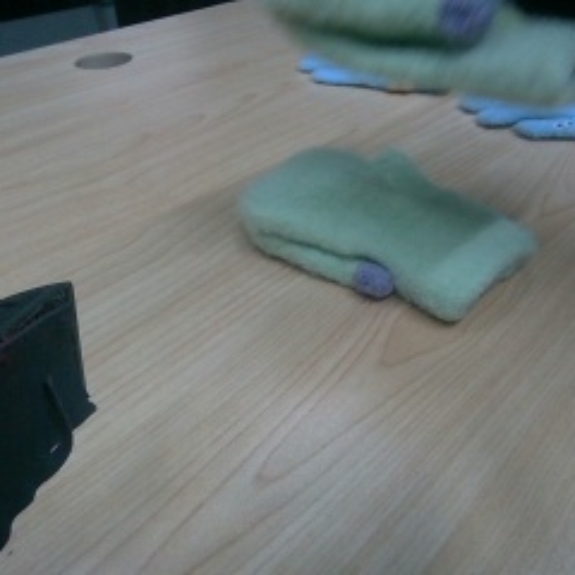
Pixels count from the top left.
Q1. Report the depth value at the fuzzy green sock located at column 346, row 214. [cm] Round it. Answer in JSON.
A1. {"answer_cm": 21}

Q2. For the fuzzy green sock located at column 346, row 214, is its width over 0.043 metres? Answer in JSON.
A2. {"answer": true}

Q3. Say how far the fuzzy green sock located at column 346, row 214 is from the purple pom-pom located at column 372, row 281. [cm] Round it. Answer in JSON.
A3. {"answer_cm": 3}

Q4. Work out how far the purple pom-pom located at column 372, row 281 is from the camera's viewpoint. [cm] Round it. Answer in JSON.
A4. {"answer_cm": 20}

